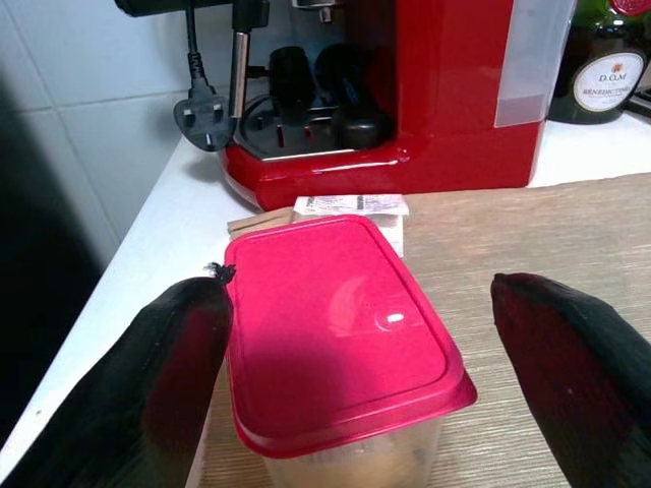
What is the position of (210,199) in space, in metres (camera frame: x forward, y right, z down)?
(0.338, -0.097, -0.039)

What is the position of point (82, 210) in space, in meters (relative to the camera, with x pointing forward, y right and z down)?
(0.519, -0.309, -0.046)

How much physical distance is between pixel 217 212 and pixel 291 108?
13.5 cm

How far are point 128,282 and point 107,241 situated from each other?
1.098ft

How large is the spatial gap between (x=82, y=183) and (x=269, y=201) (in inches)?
13.57

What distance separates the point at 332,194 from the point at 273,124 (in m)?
0.103

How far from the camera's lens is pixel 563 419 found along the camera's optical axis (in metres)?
0.074

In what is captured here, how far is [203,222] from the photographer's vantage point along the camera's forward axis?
0.311 meters

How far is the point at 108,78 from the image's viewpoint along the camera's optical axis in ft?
1.463

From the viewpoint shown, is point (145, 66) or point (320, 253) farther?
point (145, 66)

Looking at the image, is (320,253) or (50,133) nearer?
(320,253)

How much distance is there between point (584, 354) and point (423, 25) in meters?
0.229

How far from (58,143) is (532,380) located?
0.556 m

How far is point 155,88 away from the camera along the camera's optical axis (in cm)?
45.4

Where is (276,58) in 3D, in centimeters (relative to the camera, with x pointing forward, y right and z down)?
(42.2, -5.3, -19.4)

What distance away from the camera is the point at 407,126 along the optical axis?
0.278 metres

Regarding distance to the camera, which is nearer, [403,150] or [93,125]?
[403,150]

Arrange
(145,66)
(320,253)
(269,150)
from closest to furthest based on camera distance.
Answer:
1. (320,253)
2. (269,150)
3. (145,66)

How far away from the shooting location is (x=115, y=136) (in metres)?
0.483

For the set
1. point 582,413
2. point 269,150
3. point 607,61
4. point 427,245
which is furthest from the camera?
point 607,61

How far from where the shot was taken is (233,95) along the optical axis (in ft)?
0.888

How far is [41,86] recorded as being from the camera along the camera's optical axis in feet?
1.464

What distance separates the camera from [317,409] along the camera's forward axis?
4.12 inches
